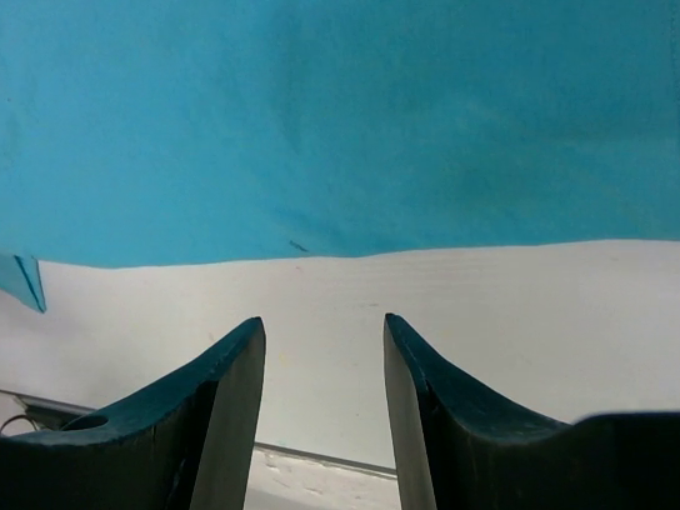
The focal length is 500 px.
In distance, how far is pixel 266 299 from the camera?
0.957ft

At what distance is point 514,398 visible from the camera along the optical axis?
0.262 meters

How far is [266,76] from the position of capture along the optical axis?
19.3 cm

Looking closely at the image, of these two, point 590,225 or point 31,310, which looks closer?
point 590,225

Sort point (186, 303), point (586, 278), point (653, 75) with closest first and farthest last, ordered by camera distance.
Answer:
1. point (653, 75)
2. point (586, 278)
3. point (186, 303)

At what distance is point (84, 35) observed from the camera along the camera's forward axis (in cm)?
21.5

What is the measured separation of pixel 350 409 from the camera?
337mm

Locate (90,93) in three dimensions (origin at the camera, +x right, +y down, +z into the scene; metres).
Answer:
(-0.119, -0.077, 0.235)

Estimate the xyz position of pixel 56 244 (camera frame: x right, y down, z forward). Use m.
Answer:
(-0.187, -0.007, 0.325)

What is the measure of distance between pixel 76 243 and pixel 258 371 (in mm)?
246

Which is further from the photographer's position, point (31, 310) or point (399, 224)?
point (31, 310)

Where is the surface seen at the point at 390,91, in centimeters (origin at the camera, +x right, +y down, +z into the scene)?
(1.8, -5.8, 17.7)

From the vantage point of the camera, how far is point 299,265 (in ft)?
0.855

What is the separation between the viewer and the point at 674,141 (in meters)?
0.151

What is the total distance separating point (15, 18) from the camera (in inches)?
8.79

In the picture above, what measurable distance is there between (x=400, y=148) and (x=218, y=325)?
0.198m

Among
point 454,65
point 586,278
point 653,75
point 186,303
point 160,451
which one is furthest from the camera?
point 186,303

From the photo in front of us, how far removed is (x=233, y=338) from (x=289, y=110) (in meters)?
0.109

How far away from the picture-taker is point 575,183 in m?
0.172

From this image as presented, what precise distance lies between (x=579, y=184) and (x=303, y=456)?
0.335 m

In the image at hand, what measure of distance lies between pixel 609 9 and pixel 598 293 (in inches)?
4.28

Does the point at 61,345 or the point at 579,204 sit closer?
the point at 579,204

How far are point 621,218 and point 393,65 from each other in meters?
0.097
